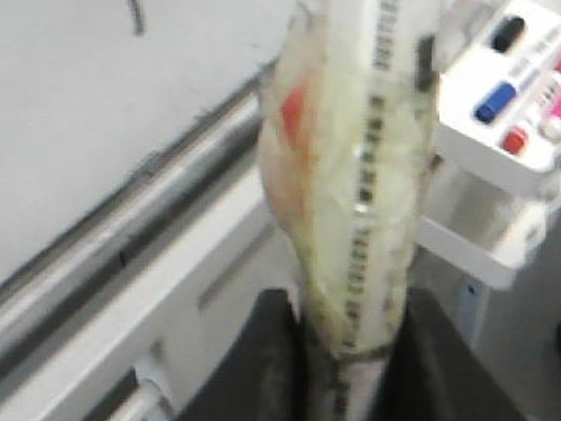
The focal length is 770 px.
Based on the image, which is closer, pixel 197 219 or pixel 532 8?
pixel 197 219

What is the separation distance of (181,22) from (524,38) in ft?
1.281

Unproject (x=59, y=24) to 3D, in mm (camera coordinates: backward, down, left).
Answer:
(-189, -45, 53)

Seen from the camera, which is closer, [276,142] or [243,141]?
[276,142]

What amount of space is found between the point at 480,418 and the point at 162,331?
0.725 feet

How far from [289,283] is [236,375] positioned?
1.028 feet

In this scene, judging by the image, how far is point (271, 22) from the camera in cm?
26.9

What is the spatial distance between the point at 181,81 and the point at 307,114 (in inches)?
5.92

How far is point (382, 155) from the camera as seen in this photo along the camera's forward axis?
9.2 centimetres

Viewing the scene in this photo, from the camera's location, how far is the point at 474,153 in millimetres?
462

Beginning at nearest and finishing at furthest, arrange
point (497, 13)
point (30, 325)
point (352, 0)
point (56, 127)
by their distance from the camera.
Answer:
point (352, 0), point (56, 127), point (30, 325), point (497, 13)

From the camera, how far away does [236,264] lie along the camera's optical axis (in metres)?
0.337

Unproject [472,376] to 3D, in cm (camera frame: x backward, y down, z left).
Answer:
(-8.9, 1.9, -2.2)

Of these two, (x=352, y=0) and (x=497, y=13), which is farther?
(x=497, y=13)

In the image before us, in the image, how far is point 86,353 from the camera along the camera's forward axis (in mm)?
263

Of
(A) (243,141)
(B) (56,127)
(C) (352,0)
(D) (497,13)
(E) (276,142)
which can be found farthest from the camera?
(D) (497,13)

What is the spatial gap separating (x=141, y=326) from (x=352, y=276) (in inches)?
7.35

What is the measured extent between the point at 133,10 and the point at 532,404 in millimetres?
1068

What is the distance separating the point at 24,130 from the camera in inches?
7.68

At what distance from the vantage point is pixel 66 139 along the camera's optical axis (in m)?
0.209

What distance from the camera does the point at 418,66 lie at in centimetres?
8.7

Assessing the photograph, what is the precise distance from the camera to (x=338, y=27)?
0.284 ft

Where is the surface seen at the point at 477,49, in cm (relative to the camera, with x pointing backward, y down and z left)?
(-53.3, -11.5, -14.1)
